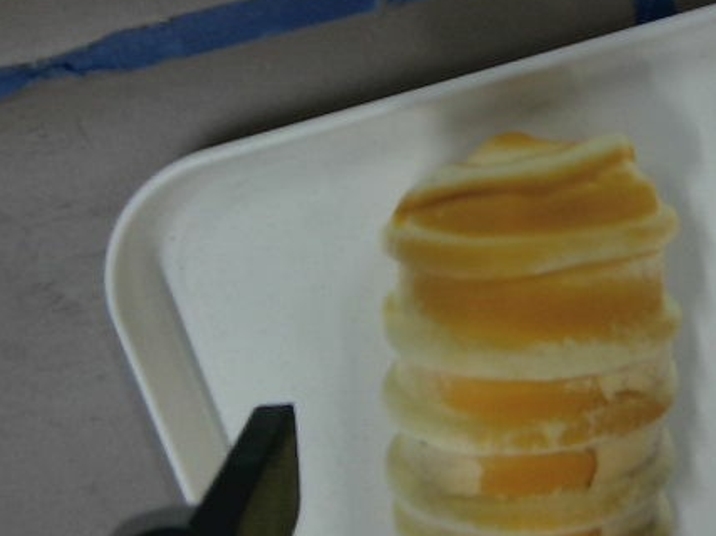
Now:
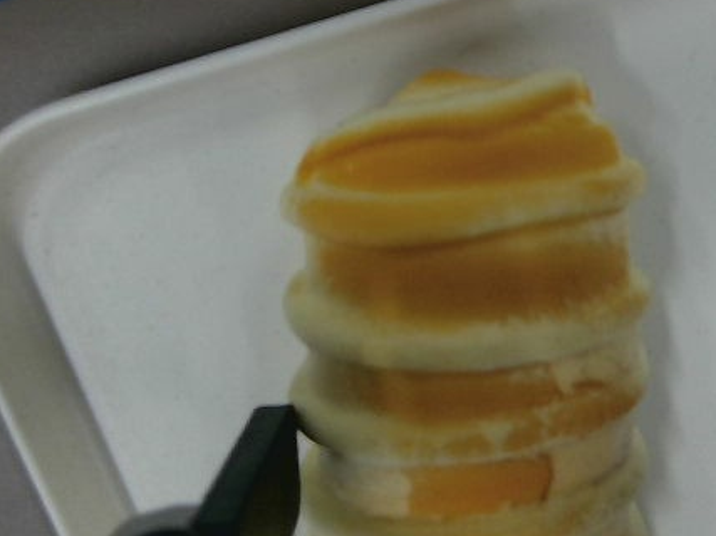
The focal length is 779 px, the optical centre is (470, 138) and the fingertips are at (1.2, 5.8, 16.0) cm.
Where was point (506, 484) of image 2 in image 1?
[559, 472]
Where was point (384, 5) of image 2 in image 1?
[465, 78]
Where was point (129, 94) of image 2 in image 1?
[255, 148]
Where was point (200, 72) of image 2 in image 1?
[313, 131]
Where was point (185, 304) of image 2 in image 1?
[292, 313]
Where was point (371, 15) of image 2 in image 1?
[454, 86]
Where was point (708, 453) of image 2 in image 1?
out of view
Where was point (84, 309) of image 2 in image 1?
[210, 315]
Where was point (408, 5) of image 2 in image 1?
[485, 78]
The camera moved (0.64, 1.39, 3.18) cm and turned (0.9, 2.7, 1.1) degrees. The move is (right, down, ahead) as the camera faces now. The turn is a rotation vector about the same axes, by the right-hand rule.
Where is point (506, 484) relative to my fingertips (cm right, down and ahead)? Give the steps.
Same point in image 1: (559, 472)
Lens distortion: small
Without the rotation = (559, 472) rotated by (-0.9, -2.7, -1.1) degrees = (529, 484)
Disparity in x = 529 − 506 = 23 px
Pixels from centre = 529 − 470 = 59 px
Depth = (focal length × move right − pixels from centre × move ahead) / disparity = (779 × 0.64 − 59 × 3.18) / 23 = (498.56 − 187.62) / 23 = 310.94 / 23 = 13.5 cm
Right of the camera = (x − centre x) × depth / focal length = (506 − 470) × 13.5 / 779 = 0.6 cm
Down from the camera = (y − centre y) × depth / focal length = (484 − 138) × 13.5 / 779 = 6.0 cm
Offset = (right, down, depth) − fingertips = (0.6, 6.0, 13.5) − (1.2, 5.8, 16.0) = (-0.6, 0.2, -2.5) cm
Would closing now pinch that exact spot? maybe
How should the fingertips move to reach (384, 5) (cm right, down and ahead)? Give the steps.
Same point in image 1: (465, 78)
Lens distortion: small
Without the rotation = (465, 78) rotated by (-0.9, -2.7, -1.1) degrees = (427, 91)
Disparity in y = 91 − 5 = 86 px
Pixels from centre = 91 − 138 = -47 px
Depth = (focal length × move down − pixels from centre × move ahead) / disparity = (779 × 1.39 − (-47) × 3.18) / 86 = (1082.81 − (-149.46)) / 86 = 1232.27 / 86 = 14.3 cm
Right of the camera = (x − centre x) × depth / focal length = (384 − 470) × 14.3 / 779 = -1.6 cm
Down from the camera = (y − centre y) × depth / focal length = (5 − 138) × 14.3 / 779 = -2.4 cm
Offset = (right, down, depth) − fingertips = (-1.6, -2.4, 14.3) − (1.2, 5.8, 16.0) = (-2.8, -8.2, -1.7) cm
Would closing now pinch that exact spot? no
